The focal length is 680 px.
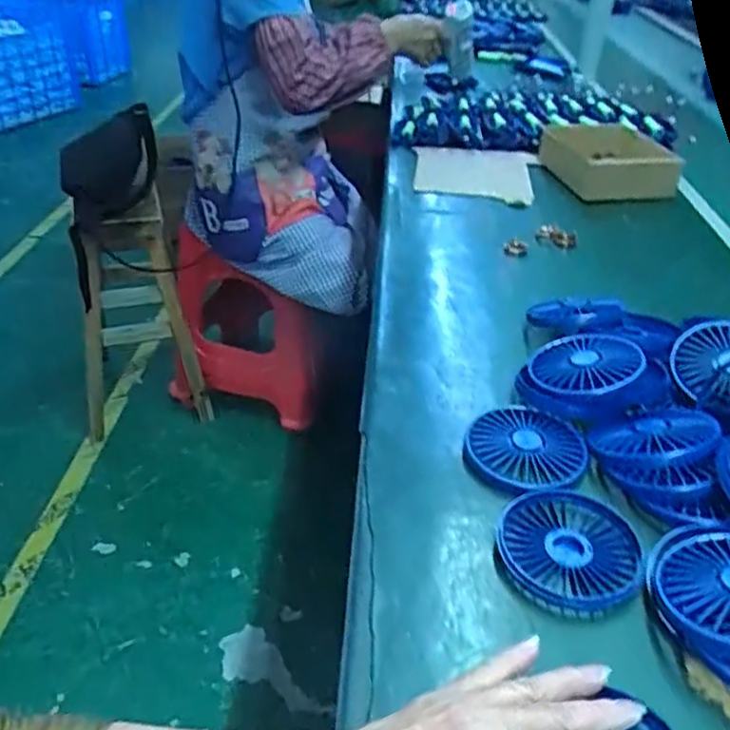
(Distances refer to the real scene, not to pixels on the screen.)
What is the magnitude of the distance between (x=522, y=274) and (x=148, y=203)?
0.772 m

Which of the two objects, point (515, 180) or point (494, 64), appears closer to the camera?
point (515, 180)

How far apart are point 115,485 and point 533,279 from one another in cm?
101.3

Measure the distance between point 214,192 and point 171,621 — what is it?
2.648 ft

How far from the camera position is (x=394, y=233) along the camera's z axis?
0.822m

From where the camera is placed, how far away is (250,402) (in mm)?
1536

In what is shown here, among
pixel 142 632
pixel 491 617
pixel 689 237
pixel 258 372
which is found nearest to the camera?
pixel 491 617

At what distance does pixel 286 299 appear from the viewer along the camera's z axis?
1.360 m

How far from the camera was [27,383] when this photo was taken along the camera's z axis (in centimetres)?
160.3

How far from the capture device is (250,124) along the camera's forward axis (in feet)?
4.589

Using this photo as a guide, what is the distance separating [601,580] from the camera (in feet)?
1.348

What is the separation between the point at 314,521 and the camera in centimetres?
131.3

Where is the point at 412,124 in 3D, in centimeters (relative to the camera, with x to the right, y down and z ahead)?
(8.0, -40.8, 114.3)

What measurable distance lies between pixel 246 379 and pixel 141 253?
0.357m

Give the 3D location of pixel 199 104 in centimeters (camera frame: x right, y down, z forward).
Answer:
(-34.3, -53.9, 139.5)

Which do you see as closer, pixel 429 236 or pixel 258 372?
pixel 429 236

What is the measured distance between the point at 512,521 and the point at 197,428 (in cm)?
119.1

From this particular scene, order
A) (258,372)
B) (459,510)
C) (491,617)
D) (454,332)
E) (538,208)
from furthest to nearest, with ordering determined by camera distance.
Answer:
(258,372) → (538,208) → (454,332) → (459,510) → (491,617)

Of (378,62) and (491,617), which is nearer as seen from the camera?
(491,617)

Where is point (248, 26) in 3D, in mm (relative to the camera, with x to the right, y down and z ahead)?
(-207, -602, 1200)

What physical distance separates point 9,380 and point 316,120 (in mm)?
950

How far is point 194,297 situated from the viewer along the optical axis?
142.7 centimetres

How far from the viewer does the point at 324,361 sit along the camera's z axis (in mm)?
1420
